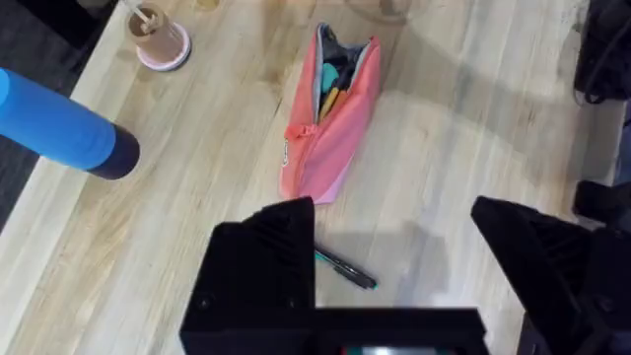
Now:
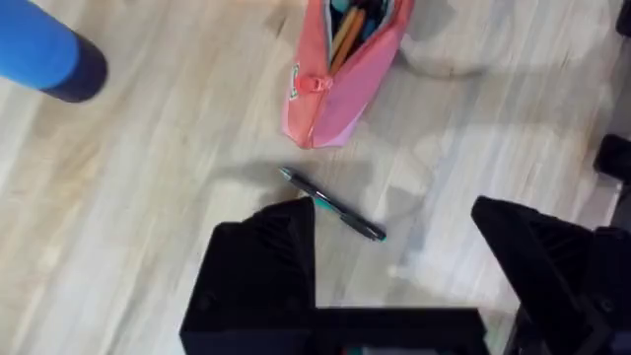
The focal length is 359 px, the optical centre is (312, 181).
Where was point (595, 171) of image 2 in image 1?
[575, 214]
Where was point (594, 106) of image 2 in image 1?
[564, 155]
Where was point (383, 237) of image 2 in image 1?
[374, 285]
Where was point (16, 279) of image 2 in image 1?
[57, 331]
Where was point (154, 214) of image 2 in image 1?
[172, 270]
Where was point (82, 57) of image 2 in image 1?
[119, 144]
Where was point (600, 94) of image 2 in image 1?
[569, 143]
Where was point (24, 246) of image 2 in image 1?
[66, 301]
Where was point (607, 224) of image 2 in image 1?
hidden
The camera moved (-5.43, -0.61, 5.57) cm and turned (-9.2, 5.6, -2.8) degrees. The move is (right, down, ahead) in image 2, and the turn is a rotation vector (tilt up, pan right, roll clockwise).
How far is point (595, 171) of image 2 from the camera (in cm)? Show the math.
Match in image 1: (575, 214)
Lens distortion: small
Without the rotation = (575, 214) rotated by (9.2, -5.6, 2.8) degrees = (523, 167)
Shift in x = 523 - 595 = -72 px
Pixels from centre = 523 - 312 = 211 px
Depth = (focal length · move right - pixels from centre · move ahead) / shift = (359 · (-5.43) - 211 · 5.57) / (-72) = (-1949.37 - 1175.27) / (-72) = -3124.64 / (-72) = 43.4 cm
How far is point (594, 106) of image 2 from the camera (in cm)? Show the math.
Match in image 1: (564, 155)
Lens distortion: small
Without the rotation = (564, 155) rotated by (9.2, -5.6, 2.8) degrees = (522, 110)
Shift in x = 522 - 594 = -72 px
Pixels from centre = 522 - 312 = 210 px
Depth = (focal length · move right - pixels from centre · move ahead) / shift = (359 · (-5.43) - 210 · 5.57) / (-72) = (-1949.37 - 1169.7) / (-72) = -3119.07 / (-72) = 43.3 cm
